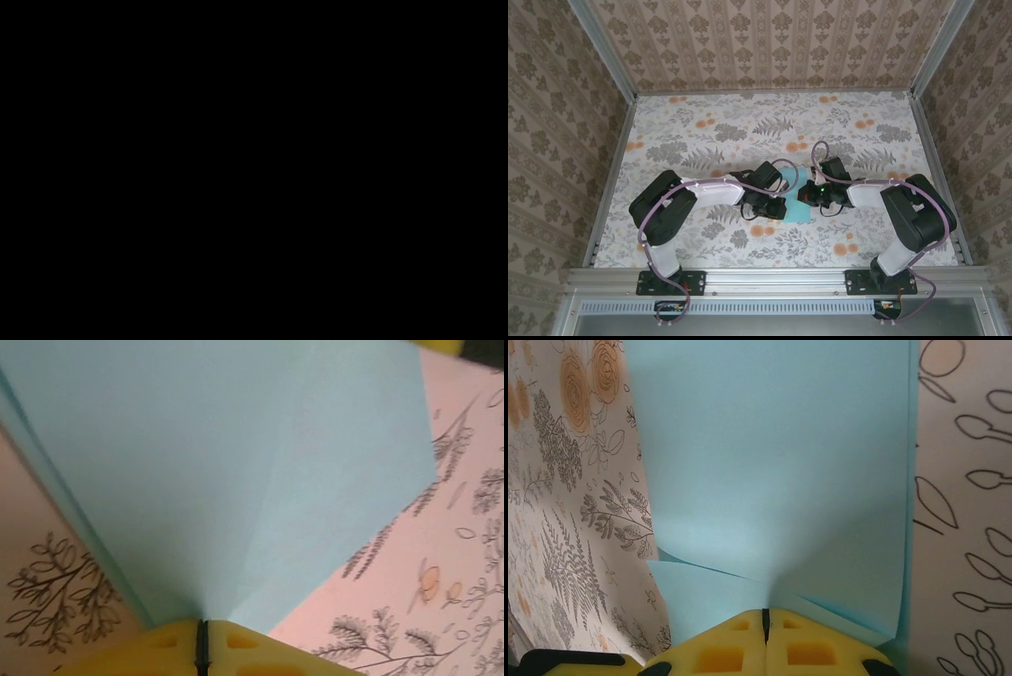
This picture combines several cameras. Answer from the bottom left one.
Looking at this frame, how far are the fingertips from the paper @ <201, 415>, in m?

0.048

